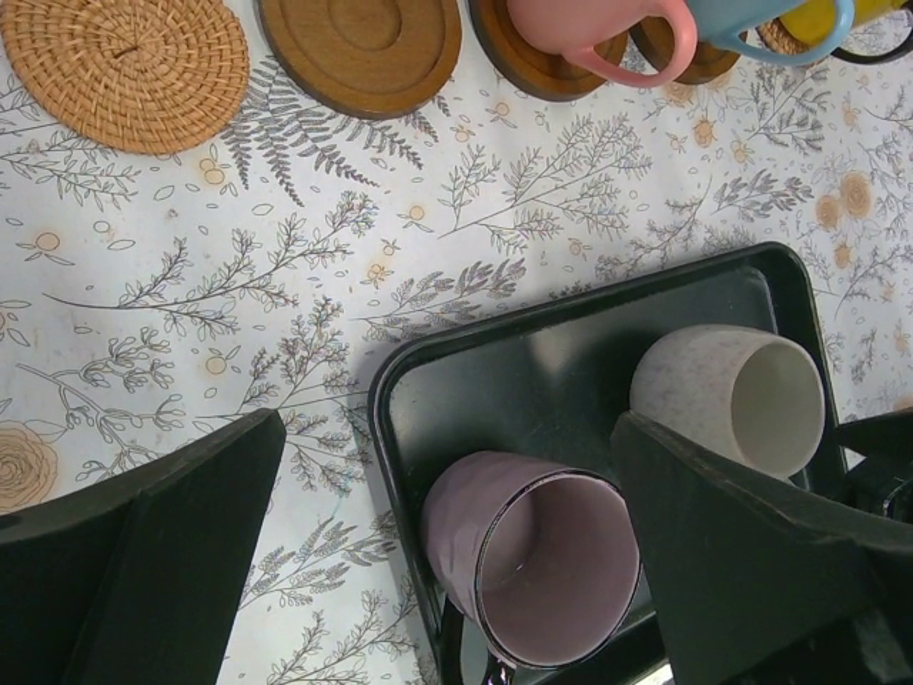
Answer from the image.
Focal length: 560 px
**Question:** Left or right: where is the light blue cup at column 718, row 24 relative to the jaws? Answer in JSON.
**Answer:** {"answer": "right"}

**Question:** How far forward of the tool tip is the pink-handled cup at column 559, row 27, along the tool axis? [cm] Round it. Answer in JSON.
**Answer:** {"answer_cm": 25}

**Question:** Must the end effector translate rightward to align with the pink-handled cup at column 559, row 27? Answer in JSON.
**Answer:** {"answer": true}

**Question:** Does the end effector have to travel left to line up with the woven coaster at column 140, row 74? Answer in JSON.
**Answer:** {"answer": true}

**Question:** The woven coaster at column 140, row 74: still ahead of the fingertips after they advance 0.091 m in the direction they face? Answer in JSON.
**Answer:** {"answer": true}

